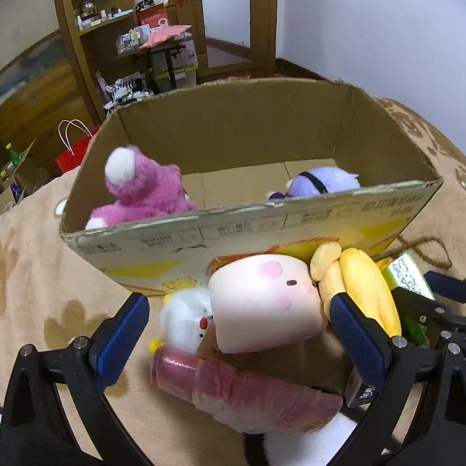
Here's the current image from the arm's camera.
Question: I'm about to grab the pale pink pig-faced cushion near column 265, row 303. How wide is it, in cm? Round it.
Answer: 7 cm.

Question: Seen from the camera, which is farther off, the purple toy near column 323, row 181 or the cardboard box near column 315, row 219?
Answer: The purple toy.

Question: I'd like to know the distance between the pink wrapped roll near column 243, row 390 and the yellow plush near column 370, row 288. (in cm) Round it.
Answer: 10 cm.

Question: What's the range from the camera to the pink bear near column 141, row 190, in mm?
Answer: 114 mm.

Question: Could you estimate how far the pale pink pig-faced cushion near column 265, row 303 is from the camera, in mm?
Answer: 116 mm.

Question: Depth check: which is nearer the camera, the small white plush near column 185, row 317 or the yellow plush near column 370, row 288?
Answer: The yellow plush.

